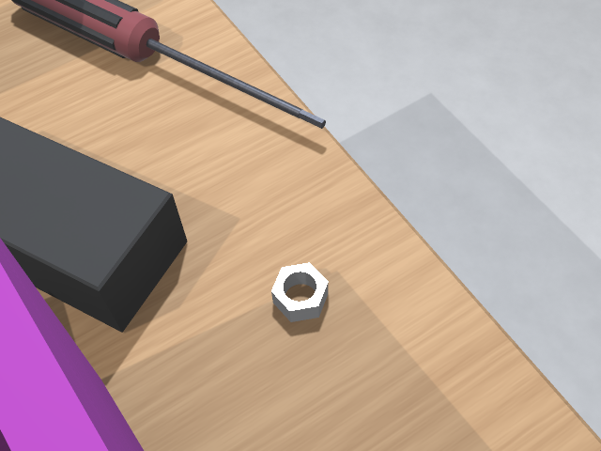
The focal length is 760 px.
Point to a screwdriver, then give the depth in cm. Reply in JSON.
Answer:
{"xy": [137, 39], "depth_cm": 29.6}

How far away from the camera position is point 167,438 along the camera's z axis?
226 millimetres

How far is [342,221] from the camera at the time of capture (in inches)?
10.42

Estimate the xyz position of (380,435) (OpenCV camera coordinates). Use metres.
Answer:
(0.024, 0.062, 0.224)

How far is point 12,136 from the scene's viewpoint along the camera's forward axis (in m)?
0.252

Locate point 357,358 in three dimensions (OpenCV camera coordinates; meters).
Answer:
(0.018, 0.042, 0.237)

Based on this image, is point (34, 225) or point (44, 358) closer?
point (44, 358)

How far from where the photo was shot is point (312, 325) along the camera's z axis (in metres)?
0.244

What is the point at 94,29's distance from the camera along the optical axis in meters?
0.301

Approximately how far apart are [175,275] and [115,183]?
0.125 feet

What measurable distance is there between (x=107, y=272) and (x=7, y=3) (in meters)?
0.173

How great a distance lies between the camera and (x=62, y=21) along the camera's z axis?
0.307 m

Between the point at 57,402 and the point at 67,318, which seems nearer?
the point at 57,402

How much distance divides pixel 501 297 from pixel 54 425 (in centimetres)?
106.2

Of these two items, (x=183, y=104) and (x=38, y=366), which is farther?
(x=183, y=104)

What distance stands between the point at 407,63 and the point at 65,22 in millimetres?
1124

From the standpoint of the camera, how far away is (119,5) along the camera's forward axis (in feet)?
0.989

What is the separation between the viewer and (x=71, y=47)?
316 mm
